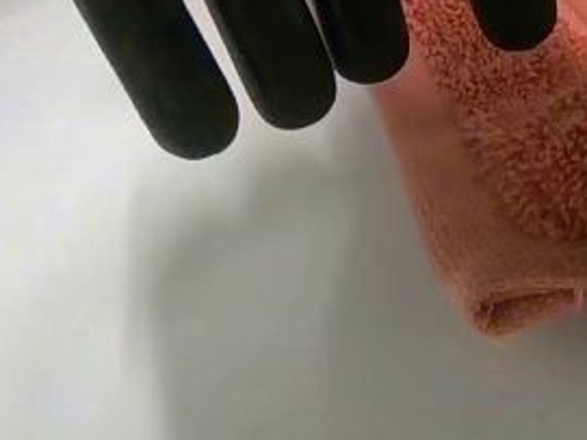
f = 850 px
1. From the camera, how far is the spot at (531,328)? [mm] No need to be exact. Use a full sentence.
The spot at (531,328) appears at a camera distance of 115 mm.
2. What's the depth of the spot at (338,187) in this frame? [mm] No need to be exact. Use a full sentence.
Seen from the camera, the spot at (338,187) lies at a depth of 169 mm.
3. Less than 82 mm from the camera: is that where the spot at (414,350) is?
No.
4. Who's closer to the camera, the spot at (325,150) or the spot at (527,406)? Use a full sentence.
From the camera's viewpoint, the closer of the spot at (325,150) and the spot at (527,406) is the spot at (527,406).
